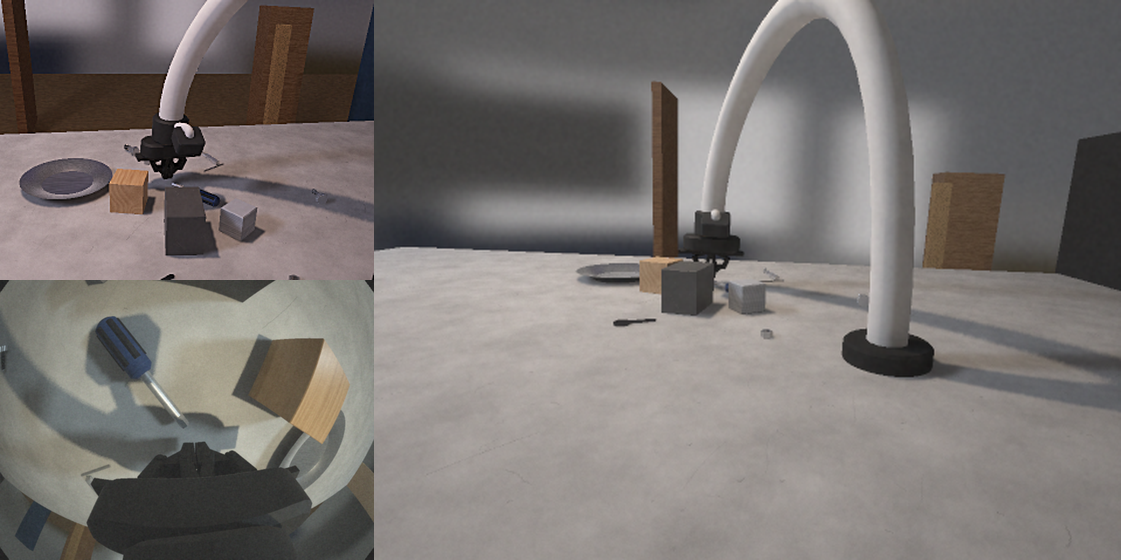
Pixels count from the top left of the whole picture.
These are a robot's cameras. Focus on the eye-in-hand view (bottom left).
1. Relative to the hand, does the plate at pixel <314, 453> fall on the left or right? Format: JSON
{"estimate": "right"}
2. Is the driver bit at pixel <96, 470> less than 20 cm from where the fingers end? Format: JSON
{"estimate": true}
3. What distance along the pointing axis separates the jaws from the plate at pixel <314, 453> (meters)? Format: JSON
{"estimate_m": 0.016}
